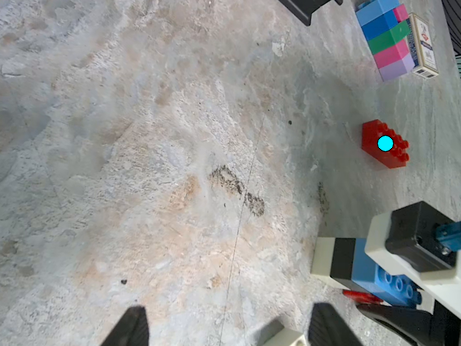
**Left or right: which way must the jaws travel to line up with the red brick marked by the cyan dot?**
right

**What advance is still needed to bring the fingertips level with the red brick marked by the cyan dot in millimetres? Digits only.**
247

